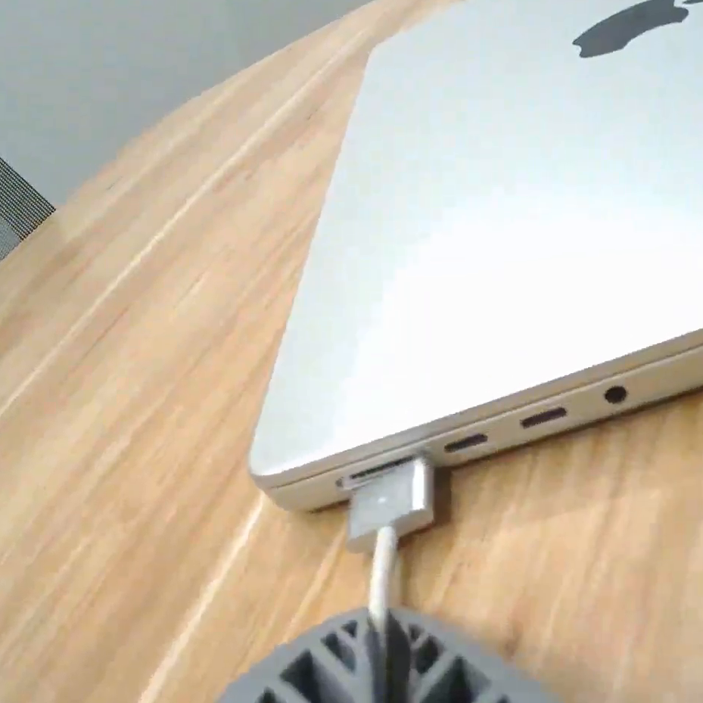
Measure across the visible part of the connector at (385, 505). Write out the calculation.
True span ≈ 1.7 cm
Edge pixels: (348, 521), (433, 486)
Span in pixels = √((433 − 348)² + (521 − 486)²) = 92 px
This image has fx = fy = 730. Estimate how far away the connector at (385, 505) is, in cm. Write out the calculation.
Distance from the camera = focal length × true span / span in pixels = 730 × 1.7 / 92 = 13.5 cm
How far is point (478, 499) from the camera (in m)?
0.133
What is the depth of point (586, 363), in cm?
12.0
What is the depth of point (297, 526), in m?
0.155
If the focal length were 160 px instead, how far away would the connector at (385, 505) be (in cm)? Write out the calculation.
Distance from the camera = focal length × true span / span in pixels = 160 × 1.7 / 92 = 3.0 cm
